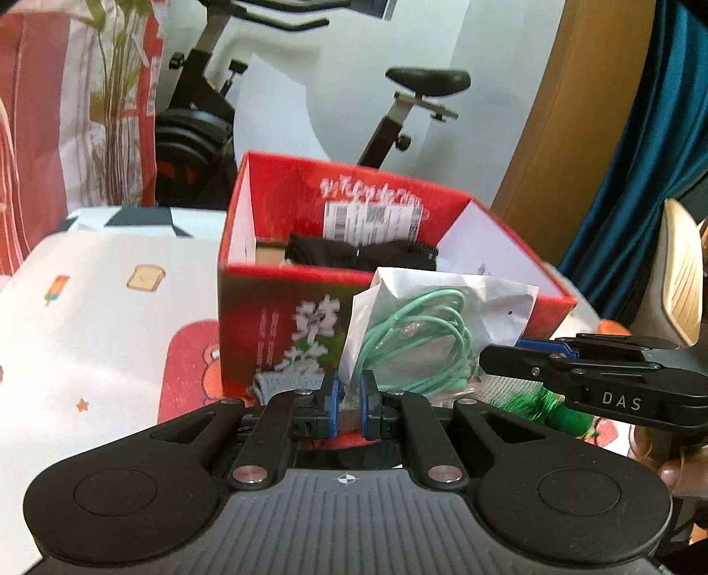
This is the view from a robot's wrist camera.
<question>Estimate the distance between the camera and the surface at (x=184, y=254). I need it in mm.</question>
<answer>372</answer>
<question>Find the depth of the surface at (x=274, y=152). I need it in mm.</question>
<answer>836</answer>
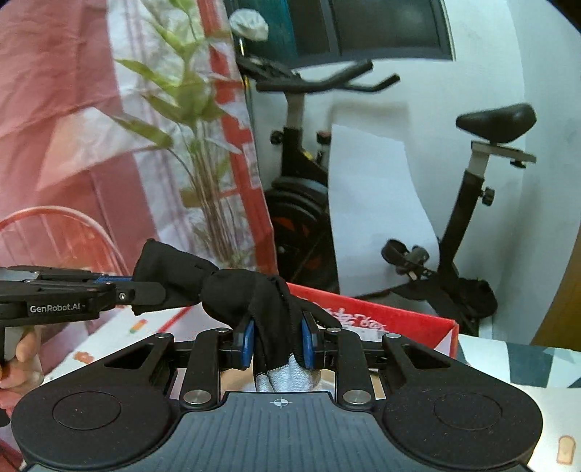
<question>Estimate the distance between the camera and the surface at (x=404, y=388). I need it in mm.</question>
<answer>56</answer>
<question>Find the depth of the surface at (x=248, y=36). I need it in mm.</question>
<answer>968</answer>
